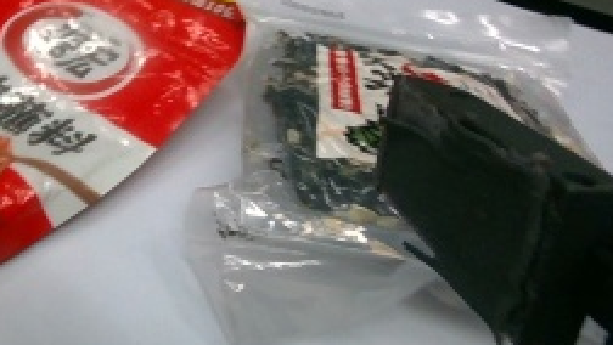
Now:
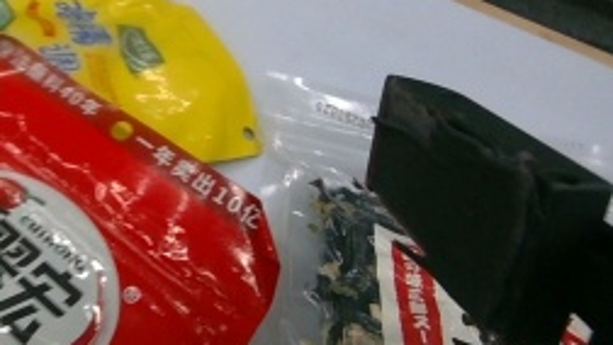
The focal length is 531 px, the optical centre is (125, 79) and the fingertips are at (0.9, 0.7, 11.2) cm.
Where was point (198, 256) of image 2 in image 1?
[196, 34]
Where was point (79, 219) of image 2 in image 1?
[116, 23]
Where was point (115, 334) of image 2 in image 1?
[141, 69]
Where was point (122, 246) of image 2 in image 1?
[145, 33]
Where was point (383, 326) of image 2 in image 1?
[318, 72]
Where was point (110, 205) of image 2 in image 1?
[137, 15]
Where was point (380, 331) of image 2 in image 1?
[316, 74]
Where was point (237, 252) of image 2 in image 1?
[221, 29]
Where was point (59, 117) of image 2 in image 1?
out of view
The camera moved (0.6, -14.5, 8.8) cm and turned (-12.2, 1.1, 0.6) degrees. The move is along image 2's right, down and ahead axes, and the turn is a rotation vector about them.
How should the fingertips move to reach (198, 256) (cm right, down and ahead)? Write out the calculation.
Match in image 1: (196, 34)
Lens distortion: small
Corrected for the turn = (196, 34) rotated by (12.2, -1.1, -0.6) degrees = (187, -84)
Shift in y = -84 - 256 = -340 px
Pixels from centre = -84 - 79 = -163 px
Depth = (focal length * move down - pixels from centre * move ahead) / shift = (531 * (-14.5) - (-163) * 8.8) / (-340) = (-7699.5 - (-1434.4)) / (-340) = -6265.1 / (-340) = 18.4 cm
Right of the camera = (x - centre x) * depth / focal length = (198 - 125) * 18.4 / 531 = 2.5 cm
Down from the camera = (y - centre y) * depth / focal length = (256 - 79) * 18.4 / 531 = 6.1 cm
Offset = (right, down, depth) - fingertips = (2.5, 6.1, 18.4) - (0.9, 0.7, 11.2) = (1.6, 5.4, 7.2) cm
Between the fingers? no
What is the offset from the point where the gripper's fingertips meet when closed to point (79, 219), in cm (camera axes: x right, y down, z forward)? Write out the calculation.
Match in image 1: (116, 23)
Lens distortion: small
Corrected for the turn = (116, 23) rotated by (12.2, -1.1, -0.6) degrees = (104, -96)
Shift in y = -96 - 219 = -315 px
Pixels from centre = -96 - 79 = -175 px
Depth = (focal length * move down - pixels from centre * move ahead) / shift = (531 * (-14.5) - (-175) * 8.8) / (-315) = (-7699.5 - (-1540)) / (-315) = -6159.5 / (-315) = 19.6 cm
Right of the camera = (x - centre x) * depth / focal length = (79 - 125) * 19.6 / 531 = -1.7 cm
Down from the camera = (y - centre y) * depth / focal length = (219 - 79) * 19.6 / 531 = 5.2 cm
Offset = (right, down, depth) - fingertips = (-1.7, 5.2, 19.6) - (0.9, 0.7, 11.2) = (-2.6, 4.5, 8.4) cm
Between the fingers? no
